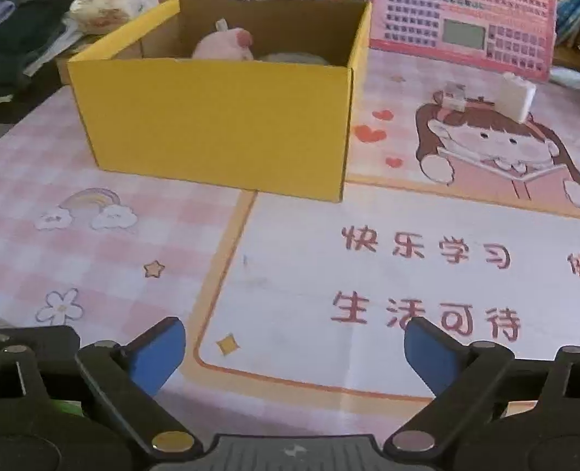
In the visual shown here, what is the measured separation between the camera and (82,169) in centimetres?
37.3

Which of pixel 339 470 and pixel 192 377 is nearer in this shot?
pixel 339 470

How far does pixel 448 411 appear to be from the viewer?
6.4 cm

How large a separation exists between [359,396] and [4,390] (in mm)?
193

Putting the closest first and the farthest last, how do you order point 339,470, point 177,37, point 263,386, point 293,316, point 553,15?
point 339,470 → point 263,386 → point 293,316 → point 177,37 → point 553,15

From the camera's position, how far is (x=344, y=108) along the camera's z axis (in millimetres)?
269

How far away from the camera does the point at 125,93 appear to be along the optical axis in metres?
0.297

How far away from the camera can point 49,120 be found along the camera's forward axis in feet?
1.480

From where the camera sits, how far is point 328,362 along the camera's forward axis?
237 millimetres

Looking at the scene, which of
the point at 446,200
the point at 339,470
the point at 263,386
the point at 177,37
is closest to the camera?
the point at 339,470

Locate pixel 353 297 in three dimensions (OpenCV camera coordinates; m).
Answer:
(0.042, 0.042, 0.270)

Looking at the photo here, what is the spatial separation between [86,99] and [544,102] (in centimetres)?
58.2

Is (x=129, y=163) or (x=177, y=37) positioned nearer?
(x=129, y=163)

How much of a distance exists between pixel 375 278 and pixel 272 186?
0.379 feet

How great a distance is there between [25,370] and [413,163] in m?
0.364

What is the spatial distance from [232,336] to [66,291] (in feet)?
0.435

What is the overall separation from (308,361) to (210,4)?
411 millimetres

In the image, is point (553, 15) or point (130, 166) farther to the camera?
point (553, 15)

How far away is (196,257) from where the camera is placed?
294 millimetres

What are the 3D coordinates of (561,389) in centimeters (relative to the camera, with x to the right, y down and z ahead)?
(5.4, 3.1, 6.4)

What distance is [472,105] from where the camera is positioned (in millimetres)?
464

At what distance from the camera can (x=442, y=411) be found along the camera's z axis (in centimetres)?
6.5

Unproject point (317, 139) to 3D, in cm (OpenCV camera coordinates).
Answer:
(2.0, -7.0, 29.2)
